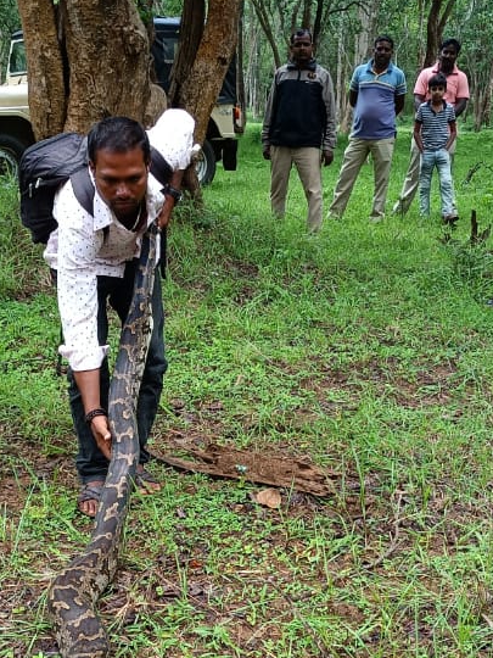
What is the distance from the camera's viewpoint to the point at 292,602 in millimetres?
4374

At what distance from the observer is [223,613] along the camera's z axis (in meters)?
4.32

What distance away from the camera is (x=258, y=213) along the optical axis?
43.6ft

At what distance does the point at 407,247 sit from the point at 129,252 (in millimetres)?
6755

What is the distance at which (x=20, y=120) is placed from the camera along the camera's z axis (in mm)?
14818

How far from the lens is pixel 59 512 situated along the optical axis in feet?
16.9

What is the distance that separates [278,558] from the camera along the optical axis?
4750 mm

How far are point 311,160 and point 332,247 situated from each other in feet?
4.09

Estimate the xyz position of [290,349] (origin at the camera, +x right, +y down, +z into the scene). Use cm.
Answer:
(35, 18, 777)

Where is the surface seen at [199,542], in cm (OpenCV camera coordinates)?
(-25, 112, 491)

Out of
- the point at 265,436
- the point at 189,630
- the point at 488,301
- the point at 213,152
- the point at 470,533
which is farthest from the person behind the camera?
the point at 213,152

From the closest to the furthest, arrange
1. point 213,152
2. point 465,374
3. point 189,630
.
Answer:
point 189,630
point 465,374
point 213,152

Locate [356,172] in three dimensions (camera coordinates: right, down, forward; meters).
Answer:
(1.40, -1.96, 12.81)

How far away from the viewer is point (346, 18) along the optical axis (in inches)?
1624

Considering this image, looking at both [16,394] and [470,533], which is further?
[16,394]

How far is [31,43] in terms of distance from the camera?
906cm

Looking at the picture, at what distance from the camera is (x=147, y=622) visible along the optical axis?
14.0ft

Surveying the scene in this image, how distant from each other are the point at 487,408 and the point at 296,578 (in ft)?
8.51

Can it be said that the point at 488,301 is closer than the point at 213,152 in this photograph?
Yes

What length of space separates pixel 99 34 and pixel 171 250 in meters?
2.18

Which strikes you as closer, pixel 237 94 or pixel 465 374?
pixel 465 374

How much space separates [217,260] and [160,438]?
4.28 meters

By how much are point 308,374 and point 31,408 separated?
2.18 m
